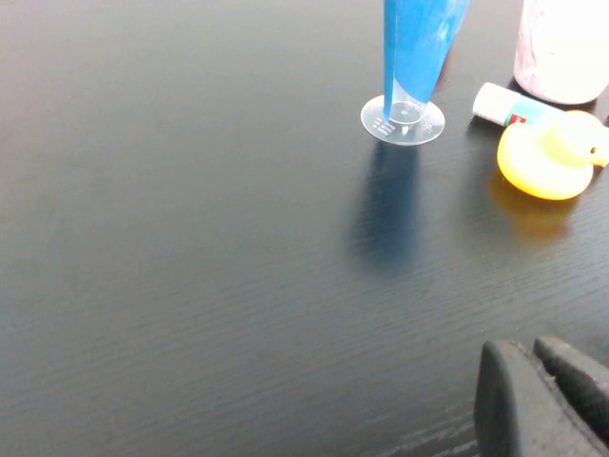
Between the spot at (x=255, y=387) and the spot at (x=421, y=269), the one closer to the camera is the spot at (x=255, y=387).
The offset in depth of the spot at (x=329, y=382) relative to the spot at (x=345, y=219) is -3 inches.
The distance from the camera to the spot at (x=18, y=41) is 16 inches.
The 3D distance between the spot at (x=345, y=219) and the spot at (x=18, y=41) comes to 11 inches.
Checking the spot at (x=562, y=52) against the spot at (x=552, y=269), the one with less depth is the spot at (x=552, y=269).
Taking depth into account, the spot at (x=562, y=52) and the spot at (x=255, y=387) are 11 inches apart.
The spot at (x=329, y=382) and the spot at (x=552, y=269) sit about 5 inches from each other.
